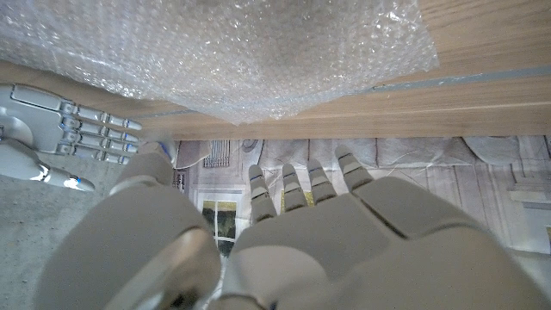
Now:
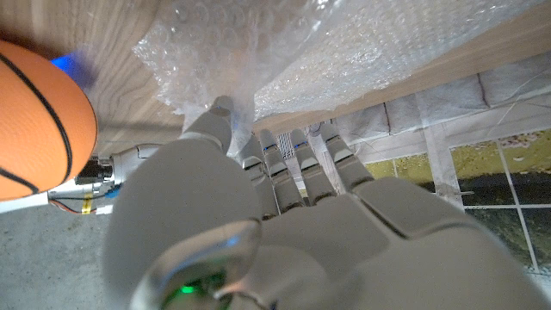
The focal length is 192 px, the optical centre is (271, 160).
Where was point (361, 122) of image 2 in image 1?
[287, 151]
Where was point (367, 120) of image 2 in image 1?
[292, 151]
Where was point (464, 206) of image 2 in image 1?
hidden
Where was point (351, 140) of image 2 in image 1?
[276, 165]
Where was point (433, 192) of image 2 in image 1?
hidden
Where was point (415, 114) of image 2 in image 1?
[329, 157]
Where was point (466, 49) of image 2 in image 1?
[362, 110]
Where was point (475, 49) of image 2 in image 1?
[369, 113]
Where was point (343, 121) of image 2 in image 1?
[273, 145]
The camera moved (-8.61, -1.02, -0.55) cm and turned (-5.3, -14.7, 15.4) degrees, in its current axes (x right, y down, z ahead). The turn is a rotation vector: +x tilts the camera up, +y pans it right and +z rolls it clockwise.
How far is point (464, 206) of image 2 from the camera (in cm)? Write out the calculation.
Match in image 1: hidden, so can't triangulate
Estimated depth ≈ 42.0 cm
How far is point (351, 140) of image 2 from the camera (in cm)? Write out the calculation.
Match in image 1: (276, 165)
Lens distortion: small
Corrected for the turn = (276, 165) rotated by (5.3, 14.7, -15.4) degrees = (325, 139)
Disparity in x = 325 − 351 = -26 px
Pixels from centre = 325 − 271 = 54 px
Depth = (focal length × move right − pixels from centre × move ahead) / disparity = (192 × (-8.61) − 54 × (-0.55)) / (-26) = (-1653.12 − (-29.7)) / (-26) = -1623.42 / (-26) = 62.4 cm
